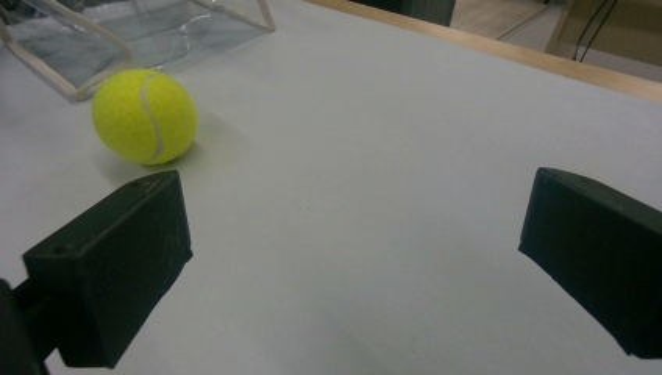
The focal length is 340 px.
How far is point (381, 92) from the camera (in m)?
0.331
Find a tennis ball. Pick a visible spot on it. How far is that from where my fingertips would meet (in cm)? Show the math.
Where the fingertips would meet: pixel (357, 207), depth: about 11.2 cm
Tennis ball: pixel (144, 107), depth: about 21.3 cm
Ahead = object depth - fingertip depth = 21.3 - 11.2 = 10.1 cm
Right of the fingertips: about -12.6 cm
Down from the fingertips: about -5.7 cm
Straight-line distance = sqrt(ahead^2 + right^2 + down^2) = sqrt(10.1^2 + (-12.6)^2 + (-5.7)^2) = 17.1 cm
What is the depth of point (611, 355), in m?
0.158
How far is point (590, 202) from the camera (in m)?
0.070
